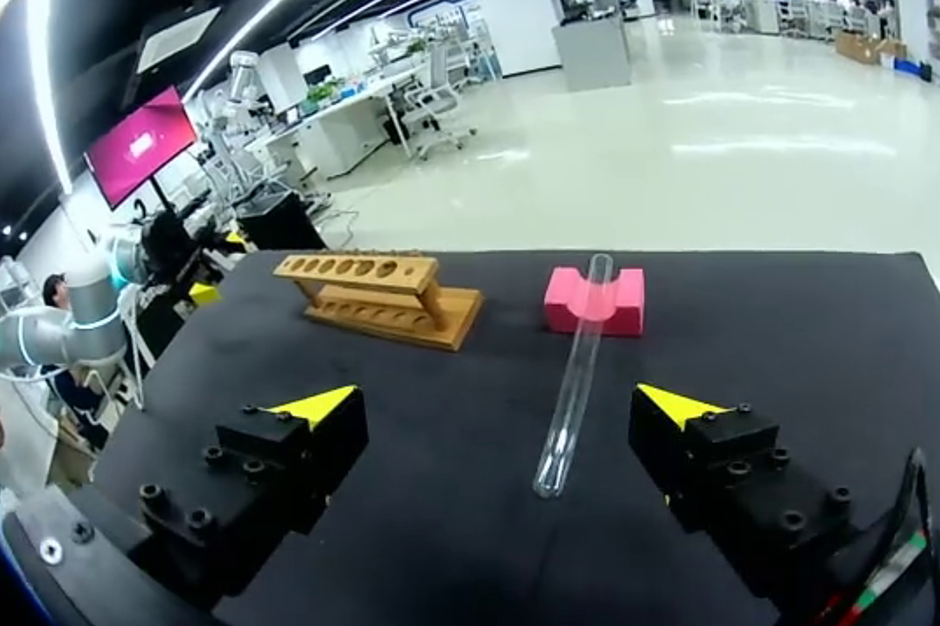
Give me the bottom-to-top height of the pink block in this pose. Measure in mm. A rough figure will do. 38
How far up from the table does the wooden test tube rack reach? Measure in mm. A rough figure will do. 84
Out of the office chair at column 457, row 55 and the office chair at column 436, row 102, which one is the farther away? office chair at column 457, row 55
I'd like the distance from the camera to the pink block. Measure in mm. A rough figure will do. 275
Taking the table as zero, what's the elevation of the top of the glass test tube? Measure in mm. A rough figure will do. 28
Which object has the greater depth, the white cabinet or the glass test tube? white cabinet
